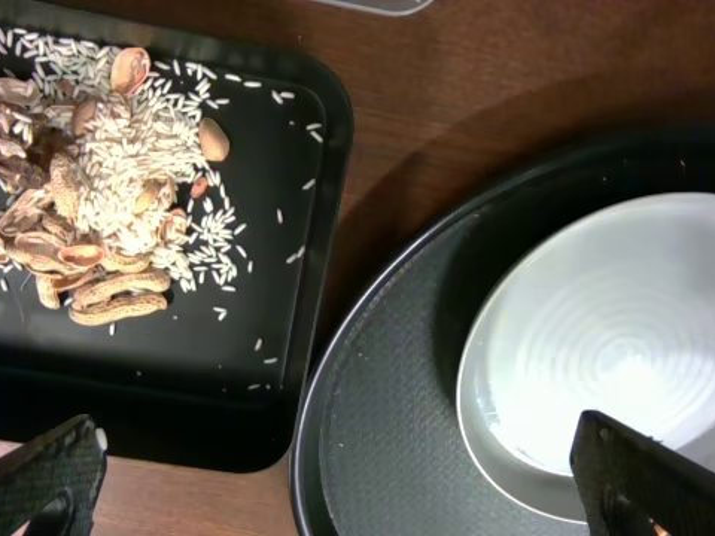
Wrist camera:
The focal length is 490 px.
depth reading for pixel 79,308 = 234 mm
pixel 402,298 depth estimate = 246 mm
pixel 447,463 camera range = 282 mm
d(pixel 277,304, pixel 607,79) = 186 mm
